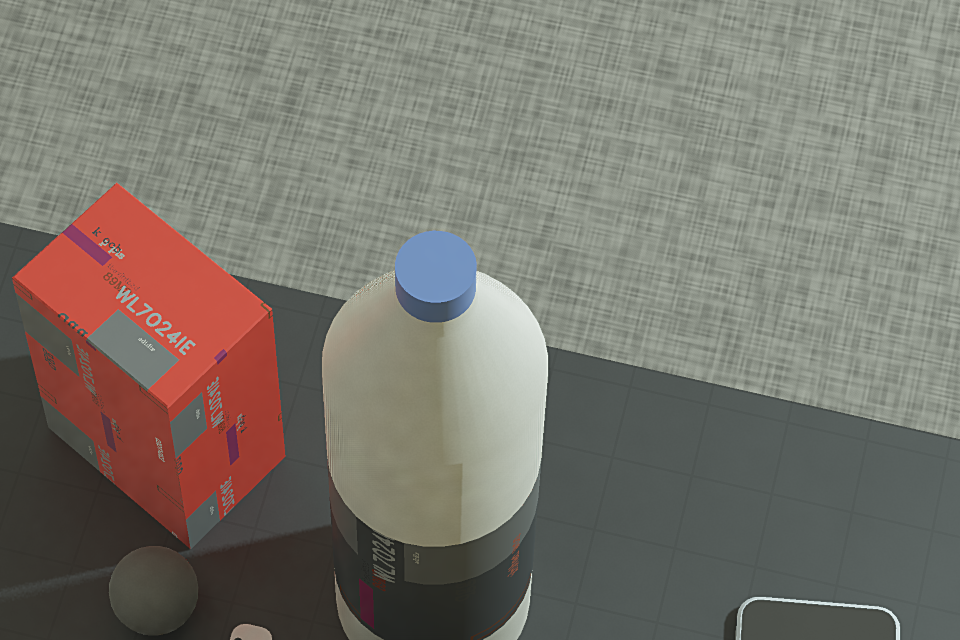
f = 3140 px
depth check: the ball at pixel (153, 590) vs the bottle at pixel (434, 449), which is farther
Options: the bottle | the ball
the ball
is point (128, 563) closer than 300 cm to the camera
Options: Yes | No
Yes
Find the distance between the box at pixel (153, 363) and the camera.
Options: 320 cm | 84 cm | 205 cm | 131 cm
131 cm
Tell me the distance from the viewpoint to point (420, 582).
Options: 130 cm | 83 cm | 204 cm | 53 cm
130 cm
